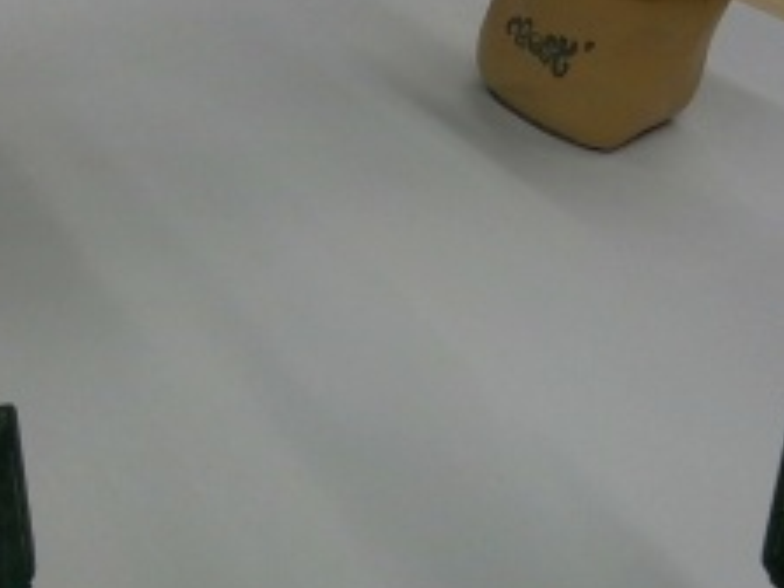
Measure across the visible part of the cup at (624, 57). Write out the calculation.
Physical size: about 8.2 cm
Endpoints: (477, 57), (705, 57)
Size in pixels = 705 - 477 = 228 px
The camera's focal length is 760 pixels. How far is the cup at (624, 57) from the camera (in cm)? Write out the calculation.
Depth = focal length * physical size / size in pixels = 760 * 8.2 / 228 = 27.3 cm
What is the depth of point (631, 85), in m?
0.27
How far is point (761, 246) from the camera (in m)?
0.25
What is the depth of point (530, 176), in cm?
27.4
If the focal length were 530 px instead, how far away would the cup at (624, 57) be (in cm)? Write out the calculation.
Depth = focal length * physical size / size in pixels = 530 * 8.2 / 228 = 19.1 cm
